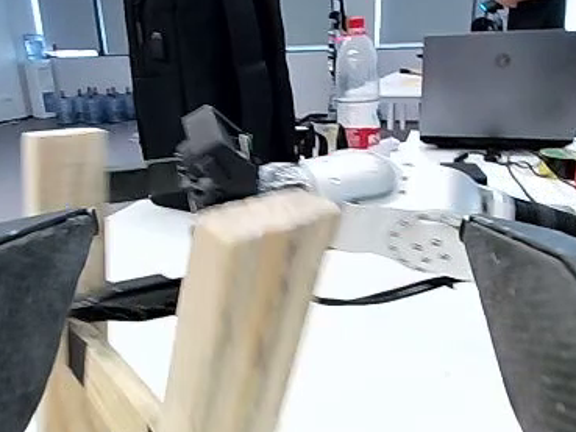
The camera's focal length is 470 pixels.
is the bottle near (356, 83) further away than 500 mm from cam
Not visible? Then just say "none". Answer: yes
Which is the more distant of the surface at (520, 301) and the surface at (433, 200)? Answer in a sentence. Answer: That's the surface at (433, 200).
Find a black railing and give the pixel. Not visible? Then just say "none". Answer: none
